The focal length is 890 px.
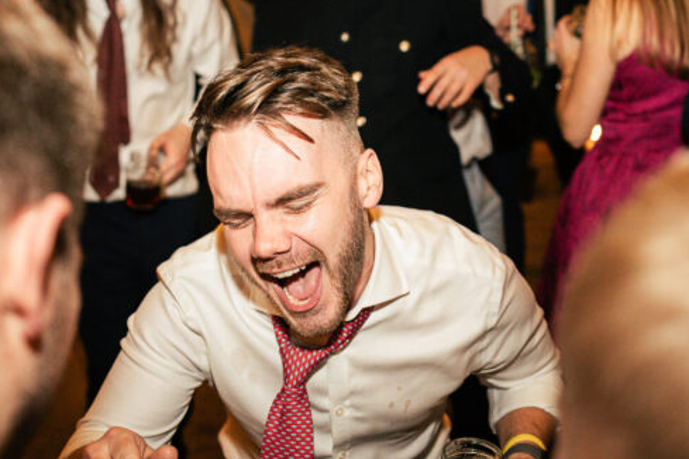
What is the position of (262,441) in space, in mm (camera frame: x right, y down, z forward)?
(-162, 421, 1736)

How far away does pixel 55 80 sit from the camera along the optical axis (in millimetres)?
774

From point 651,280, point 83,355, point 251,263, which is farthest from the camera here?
point 83,355

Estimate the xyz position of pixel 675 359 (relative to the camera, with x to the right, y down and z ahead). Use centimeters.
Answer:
(19, 8, 53)

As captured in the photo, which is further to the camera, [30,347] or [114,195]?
[114,195]

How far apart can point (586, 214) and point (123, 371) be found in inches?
64.1

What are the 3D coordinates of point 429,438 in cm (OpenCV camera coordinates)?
(18, 46, 194)

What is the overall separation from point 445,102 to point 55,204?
2109 mm

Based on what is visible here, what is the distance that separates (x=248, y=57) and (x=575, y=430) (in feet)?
4.62

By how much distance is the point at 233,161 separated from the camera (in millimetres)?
1700

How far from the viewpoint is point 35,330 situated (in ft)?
2.53

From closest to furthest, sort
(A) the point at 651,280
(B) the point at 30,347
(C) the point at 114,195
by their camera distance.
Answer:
(A) the point at 651,280 < (B) the point at 30,347 < (C) the point at 114,195

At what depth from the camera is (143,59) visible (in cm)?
301

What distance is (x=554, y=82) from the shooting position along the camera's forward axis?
4924 millimetres

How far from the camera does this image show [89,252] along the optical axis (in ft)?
9.89

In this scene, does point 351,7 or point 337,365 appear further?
point 351,7

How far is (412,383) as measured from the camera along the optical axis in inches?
71.9

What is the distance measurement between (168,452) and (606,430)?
96 cm

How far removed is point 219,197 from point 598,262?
118cm

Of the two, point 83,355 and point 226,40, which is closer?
point 226,40

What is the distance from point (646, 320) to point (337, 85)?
1350 mm

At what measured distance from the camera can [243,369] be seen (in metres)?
1.82

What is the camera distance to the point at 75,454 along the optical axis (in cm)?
159
